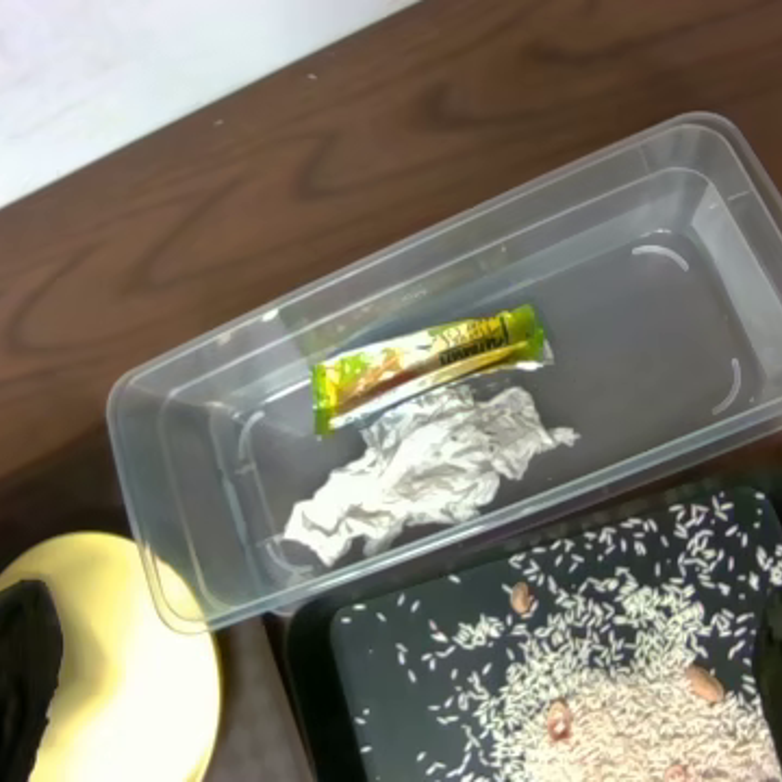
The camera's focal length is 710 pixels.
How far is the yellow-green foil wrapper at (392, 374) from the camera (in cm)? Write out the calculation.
True size ≈ 13.3 cm
Opposite edges: (313, 400), (540, 326)
Size in pixels = sqrt((540 - 313)^2 + (400 - 326)^2) = 239 px
Depth = focal length * true size / size in pixels = 710 * 13.3 / 239 = 39.5 cm
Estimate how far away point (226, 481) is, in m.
0.42
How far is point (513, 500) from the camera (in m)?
0.38
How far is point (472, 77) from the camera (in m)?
0.45
